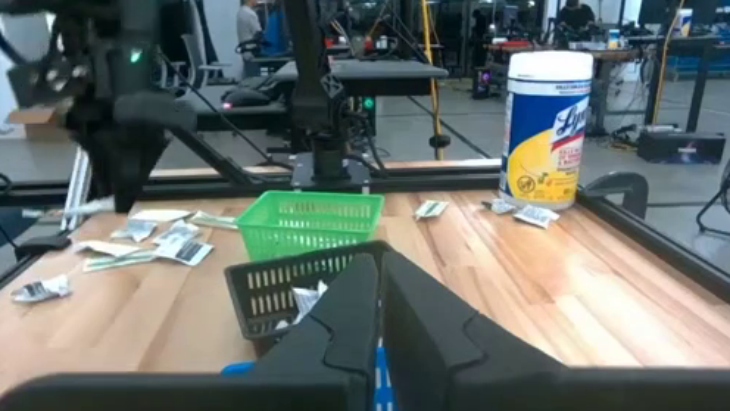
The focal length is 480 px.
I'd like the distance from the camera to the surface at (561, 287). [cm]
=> Roughly 48.7 cm.
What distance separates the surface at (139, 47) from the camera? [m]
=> 0.377 m, roughly.
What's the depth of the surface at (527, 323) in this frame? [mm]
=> Roughly 429 mm from the viewpoint.
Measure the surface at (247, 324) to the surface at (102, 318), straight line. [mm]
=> Just about 157 mm.
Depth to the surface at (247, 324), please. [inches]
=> 15.0 in from the camera.
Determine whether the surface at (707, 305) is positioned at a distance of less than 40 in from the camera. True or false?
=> True.
